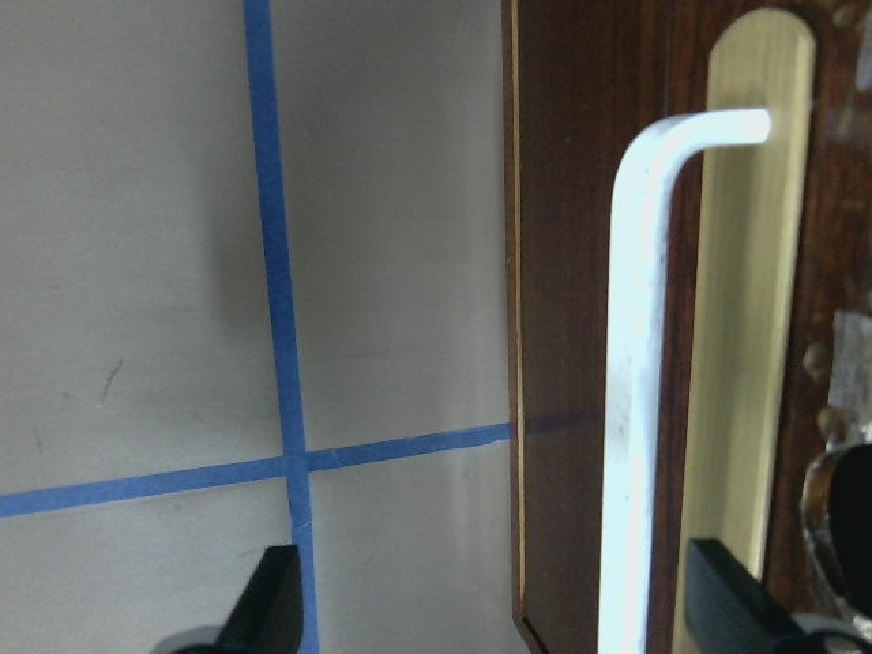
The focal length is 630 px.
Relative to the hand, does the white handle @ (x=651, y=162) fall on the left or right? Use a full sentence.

To line up with the white handle @ (x=651, y=162), the gripper must shift right.

